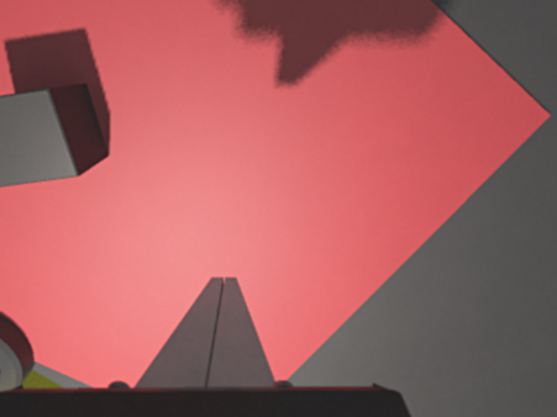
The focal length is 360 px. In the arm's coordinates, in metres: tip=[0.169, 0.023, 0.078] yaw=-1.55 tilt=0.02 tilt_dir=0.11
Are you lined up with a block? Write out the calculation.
Block: at (37, 133)
Spot straight below the gripper: (235, 188)
Error right in the image ≈ -0.099 m
Error up in the image ≈ 0.044 m
Image right, in the arm's axes = (cos(yaw), sin(yaw)) = (cos(-1.55), sin(-1.55)) = (0.021, -1.000)
Image up, in the arm's axes = (-sin(yaw), cos(yaw)) = (1.000, 0.021)
Move = error right · image right + error up · image up = -0.099 · (0.021, -1.000) + 0.044 · (1.000, 0.021) = (0.042, 0.100) m
Target = tip + move = (0.169, 0.023) + (0.042, 0.100) = (0.211, 0.123) m
Distance to move = √(0.042² + 0.100²) = 0.108 m
Lined up (within 0.02 m)? 0.108 ≥ 0.02, so no
